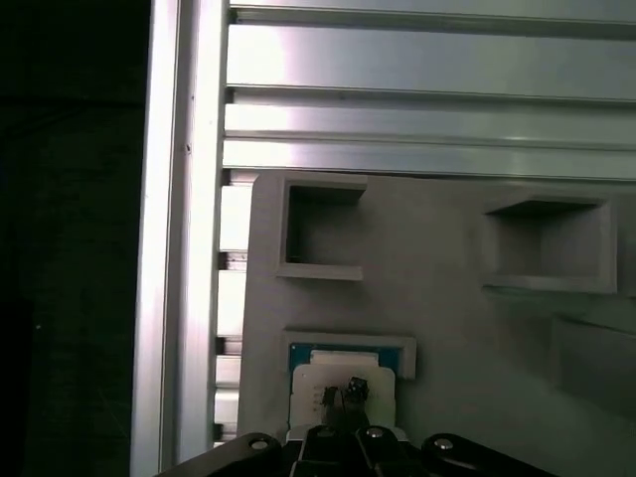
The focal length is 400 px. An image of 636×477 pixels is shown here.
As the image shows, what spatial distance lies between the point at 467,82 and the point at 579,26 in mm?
65

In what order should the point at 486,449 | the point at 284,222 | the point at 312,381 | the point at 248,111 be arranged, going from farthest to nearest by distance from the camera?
the point at 248,111 > the point at 312,381 > the point at 284,222 > the point at 486,449

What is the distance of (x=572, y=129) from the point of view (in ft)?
0.63

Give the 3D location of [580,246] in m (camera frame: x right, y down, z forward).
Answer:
(0.105, 0.001, 0.154)

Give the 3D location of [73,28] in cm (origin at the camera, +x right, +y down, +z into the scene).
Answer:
(-65.2, -57.7, 104.1)

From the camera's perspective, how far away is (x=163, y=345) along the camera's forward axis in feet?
0.60

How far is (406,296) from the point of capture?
0.594 ft

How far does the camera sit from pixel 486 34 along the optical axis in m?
0.20

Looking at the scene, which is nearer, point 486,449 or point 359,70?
point 486,449

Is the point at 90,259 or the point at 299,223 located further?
the point at 90,259

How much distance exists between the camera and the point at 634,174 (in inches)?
7.56

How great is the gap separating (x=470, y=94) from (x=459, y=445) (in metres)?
0.16

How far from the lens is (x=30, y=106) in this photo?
1.03 meters

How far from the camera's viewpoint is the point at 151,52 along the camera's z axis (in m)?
0.19

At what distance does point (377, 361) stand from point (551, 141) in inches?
5.41

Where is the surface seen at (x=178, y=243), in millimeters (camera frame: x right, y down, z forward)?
(-66, 0, 188)

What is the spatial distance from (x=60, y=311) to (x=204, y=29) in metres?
1.05

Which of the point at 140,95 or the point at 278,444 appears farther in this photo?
the point at 140,95

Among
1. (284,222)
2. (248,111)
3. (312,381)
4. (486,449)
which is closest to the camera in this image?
(486,449)

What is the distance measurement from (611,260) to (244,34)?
0.612 feet

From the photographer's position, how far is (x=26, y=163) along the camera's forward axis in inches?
40.35

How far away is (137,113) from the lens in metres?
1.03

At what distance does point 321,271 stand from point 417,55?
12.4 cm
